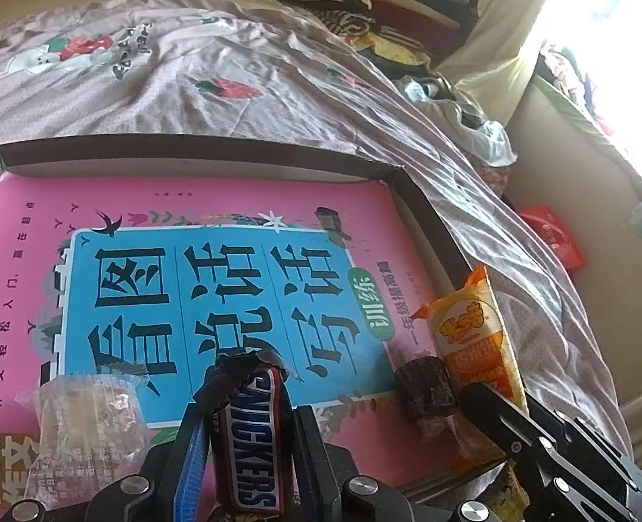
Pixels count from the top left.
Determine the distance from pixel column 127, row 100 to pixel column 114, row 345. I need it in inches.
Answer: The vector from pixel column 127, row 100 to pixel column 114, row 345 has a length of 10.4 in.
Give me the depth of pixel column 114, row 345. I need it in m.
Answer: Looking through the camera, pixel column 114, row 345 is about 0.142 m away.
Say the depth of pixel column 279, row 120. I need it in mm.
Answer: Seen from the camera, pixel column 279, row 120 lies at a depth of 360 mm.
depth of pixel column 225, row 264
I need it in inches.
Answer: The distance between the lens and pixel column 225, row 264 is 7.7 in.
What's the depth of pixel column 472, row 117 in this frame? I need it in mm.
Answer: Pixel column 472, row 117 lies at roughly 1217 mm from the camera.
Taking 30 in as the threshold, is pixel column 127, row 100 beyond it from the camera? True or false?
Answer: false
